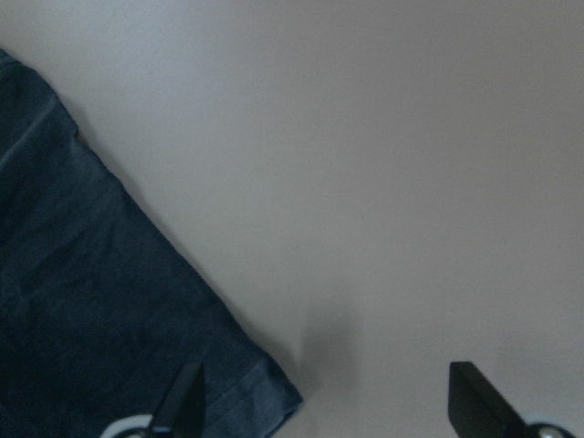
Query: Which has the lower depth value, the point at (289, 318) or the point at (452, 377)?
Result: point at (452, 377)
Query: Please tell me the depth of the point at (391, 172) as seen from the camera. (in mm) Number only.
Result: 227
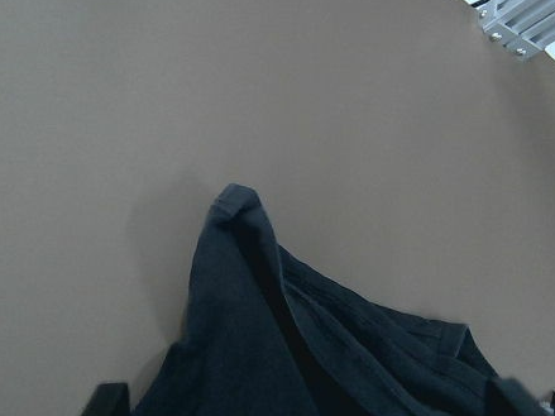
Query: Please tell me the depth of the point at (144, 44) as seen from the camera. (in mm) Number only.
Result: 394
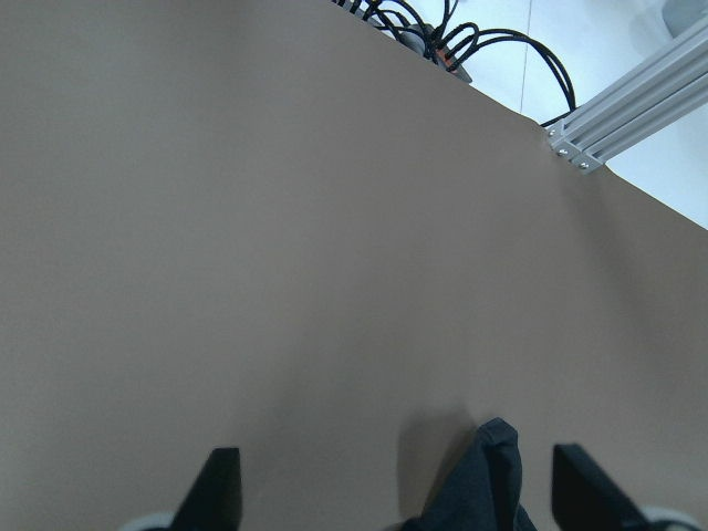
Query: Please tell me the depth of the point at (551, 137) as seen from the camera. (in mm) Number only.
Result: 575
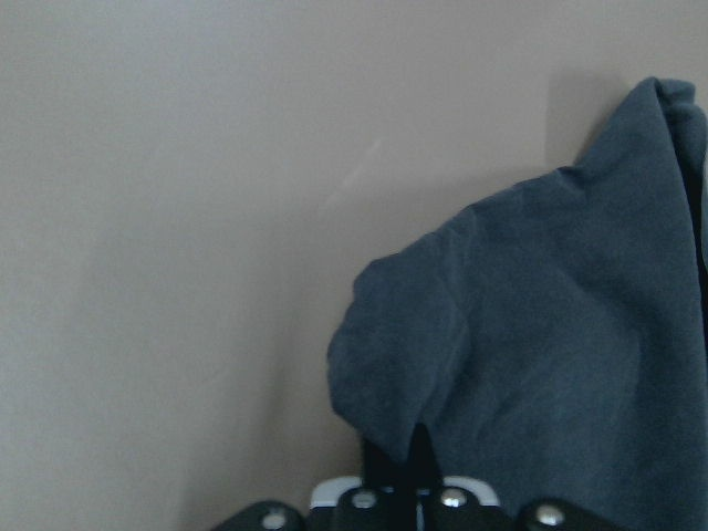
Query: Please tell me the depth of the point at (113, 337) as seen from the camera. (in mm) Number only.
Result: 184
